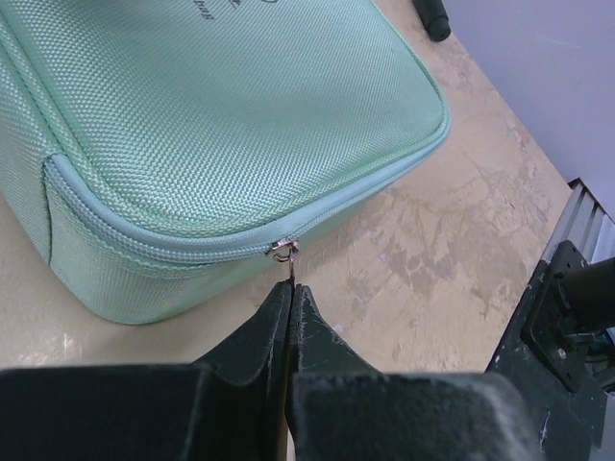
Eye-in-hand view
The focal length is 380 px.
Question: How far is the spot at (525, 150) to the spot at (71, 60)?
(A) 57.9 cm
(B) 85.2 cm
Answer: A

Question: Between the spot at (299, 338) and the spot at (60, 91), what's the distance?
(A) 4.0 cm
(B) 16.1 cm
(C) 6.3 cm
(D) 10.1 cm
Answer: D

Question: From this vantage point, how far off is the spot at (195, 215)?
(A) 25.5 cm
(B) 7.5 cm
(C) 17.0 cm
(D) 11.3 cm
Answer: D

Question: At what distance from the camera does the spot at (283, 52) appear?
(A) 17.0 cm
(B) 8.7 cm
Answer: A

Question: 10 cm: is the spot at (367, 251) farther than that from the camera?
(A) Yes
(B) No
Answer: A

